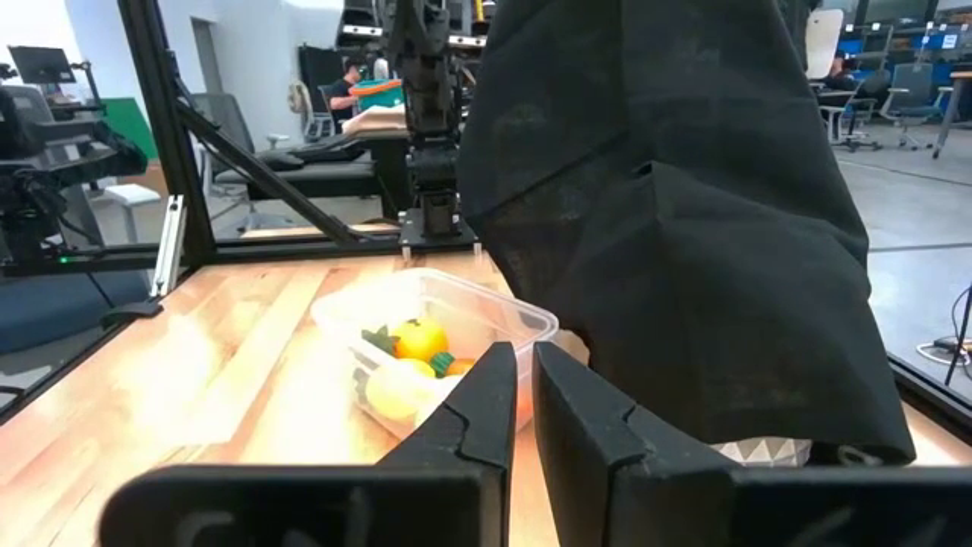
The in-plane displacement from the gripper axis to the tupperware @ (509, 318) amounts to 0.8 centimeters to the right and 10.5 centimeters down.
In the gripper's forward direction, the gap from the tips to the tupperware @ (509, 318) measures 24.3 centimeters.
